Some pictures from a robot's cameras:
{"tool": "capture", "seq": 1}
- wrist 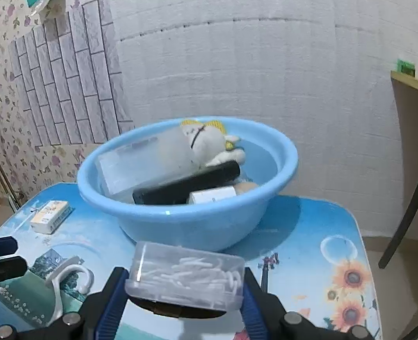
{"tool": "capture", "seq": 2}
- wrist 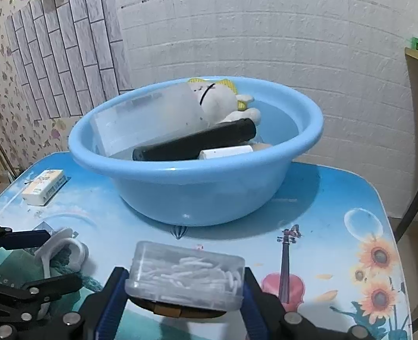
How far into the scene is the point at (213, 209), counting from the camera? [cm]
18.9 cm
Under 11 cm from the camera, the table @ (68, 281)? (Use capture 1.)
no
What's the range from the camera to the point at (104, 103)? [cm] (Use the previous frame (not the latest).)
84.1 cm
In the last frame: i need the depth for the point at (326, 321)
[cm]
13.5 cm
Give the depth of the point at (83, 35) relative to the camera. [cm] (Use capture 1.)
70.2 cm
